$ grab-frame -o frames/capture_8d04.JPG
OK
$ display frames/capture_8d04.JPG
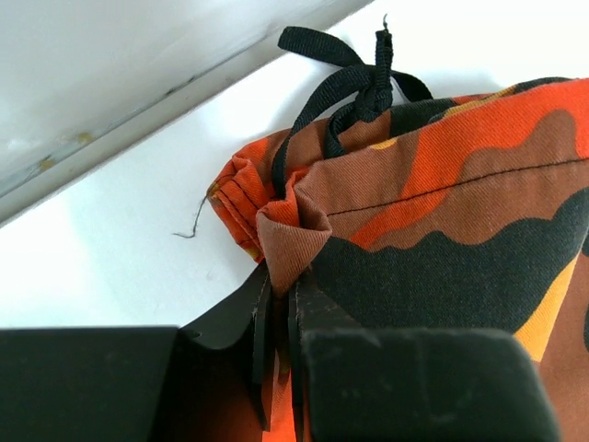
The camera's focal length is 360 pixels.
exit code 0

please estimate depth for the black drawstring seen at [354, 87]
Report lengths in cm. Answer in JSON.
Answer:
{"value_cm": 13.8}
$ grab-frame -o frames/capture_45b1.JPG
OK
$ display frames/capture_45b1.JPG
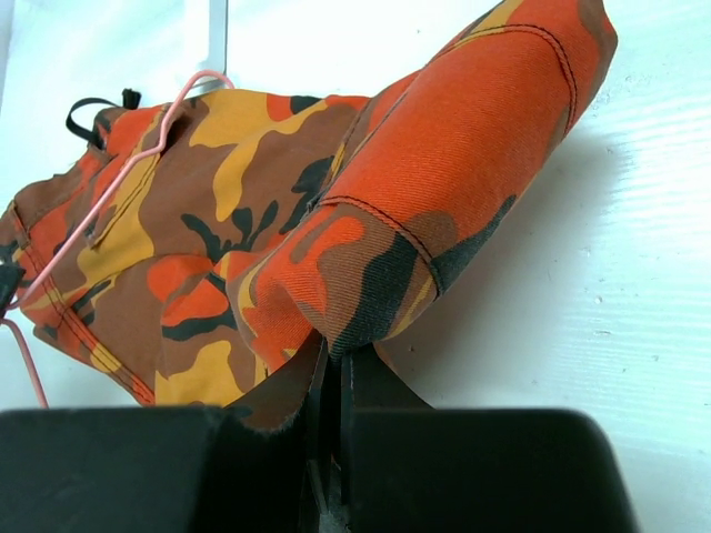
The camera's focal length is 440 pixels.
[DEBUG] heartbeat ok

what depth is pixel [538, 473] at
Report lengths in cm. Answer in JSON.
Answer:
{"value_cm": 3.1}
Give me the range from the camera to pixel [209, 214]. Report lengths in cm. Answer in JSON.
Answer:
{"value_cm": 30.3}
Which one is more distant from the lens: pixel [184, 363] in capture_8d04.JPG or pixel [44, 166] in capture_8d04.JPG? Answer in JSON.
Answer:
{"value": "pixel [44, 166] in capture_8d04.JPG"}
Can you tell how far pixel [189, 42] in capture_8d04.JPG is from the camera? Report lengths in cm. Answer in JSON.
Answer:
{"value_cm": 13.2}
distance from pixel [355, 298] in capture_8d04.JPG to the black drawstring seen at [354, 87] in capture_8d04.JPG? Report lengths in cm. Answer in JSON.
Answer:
{"value_cm": 8.1}
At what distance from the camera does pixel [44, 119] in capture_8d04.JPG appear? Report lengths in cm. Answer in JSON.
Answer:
{"value_cm": 13.5}
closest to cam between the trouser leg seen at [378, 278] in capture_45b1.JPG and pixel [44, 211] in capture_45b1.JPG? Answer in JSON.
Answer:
{"value": "trouser leg seen at [378, 278] in capture_45b1.JPG"}
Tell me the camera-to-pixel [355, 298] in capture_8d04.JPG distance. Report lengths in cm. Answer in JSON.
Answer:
{"value_cm": 13.6}
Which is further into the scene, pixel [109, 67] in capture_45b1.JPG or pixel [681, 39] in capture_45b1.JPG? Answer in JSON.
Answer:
{"value": "pixel [109, 67] in capture_45b1.JPG"}
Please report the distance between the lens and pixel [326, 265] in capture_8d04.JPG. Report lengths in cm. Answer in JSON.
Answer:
{"value_cm": 13.5}
